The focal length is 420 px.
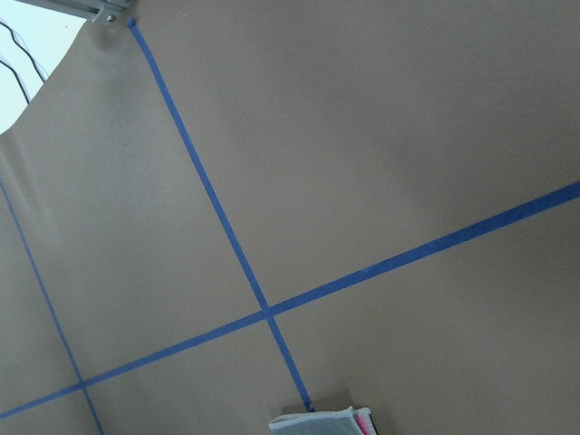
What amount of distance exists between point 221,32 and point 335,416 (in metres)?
0.386

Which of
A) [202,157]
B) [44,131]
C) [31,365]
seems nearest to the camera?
[202,157]

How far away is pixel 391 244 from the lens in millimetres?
358

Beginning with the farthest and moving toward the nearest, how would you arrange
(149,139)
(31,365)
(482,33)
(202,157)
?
1. (31,365)
2. (149,139)
3. (202,157)
4. (482,33)

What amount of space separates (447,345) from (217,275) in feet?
0.804

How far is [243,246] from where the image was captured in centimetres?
44.1

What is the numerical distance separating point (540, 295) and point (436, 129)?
146 mm

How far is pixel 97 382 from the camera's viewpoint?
621 mm

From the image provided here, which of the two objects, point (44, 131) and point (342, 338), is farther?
point (44, 131)

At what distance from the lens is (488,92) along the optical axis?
0.303m

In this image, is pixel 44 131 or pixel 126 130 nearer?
pixel 126 130

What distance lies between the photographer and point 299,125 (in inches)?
15.18

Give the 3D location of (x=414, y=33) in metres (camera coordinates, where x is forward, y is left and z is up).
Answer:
(0.323, -0.096, 0.141)

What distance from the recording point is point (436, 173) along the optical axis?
33.1cm

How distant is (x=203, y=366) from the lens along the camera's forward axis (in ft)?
1.637

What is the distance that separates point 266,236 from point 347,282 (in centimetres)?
9.5

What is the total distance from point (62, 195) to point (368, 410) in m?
0.492

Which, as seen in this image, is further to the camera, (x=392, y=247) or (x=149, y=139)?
(x=149, y=139)

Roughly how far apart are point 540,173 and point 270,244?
0.792ft

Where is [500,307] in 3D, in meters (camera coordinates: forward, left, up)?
(0.321, -0.162, -0.071)

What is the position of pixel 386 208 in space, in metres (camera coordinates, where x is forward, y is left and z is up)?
(0.356, -0.082, 0.006)

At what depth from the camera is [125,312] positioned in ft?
1.836

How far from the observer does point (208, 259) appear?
46.9cm
